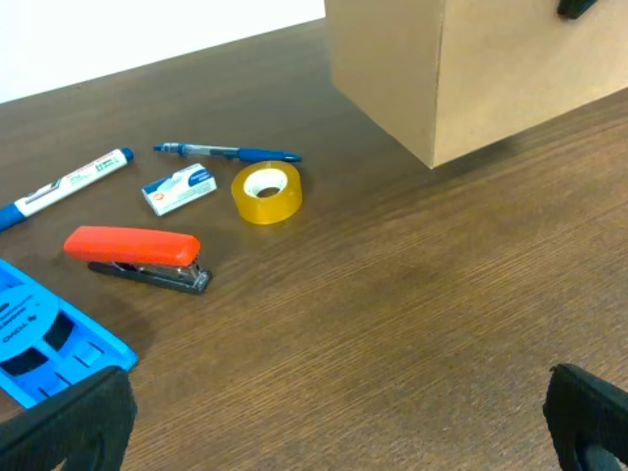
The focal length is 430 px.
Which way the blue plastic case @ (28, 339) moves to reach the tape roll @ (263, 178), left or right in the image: right.
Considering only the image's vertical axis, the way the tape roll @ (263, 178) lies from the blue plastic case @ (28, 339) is up.
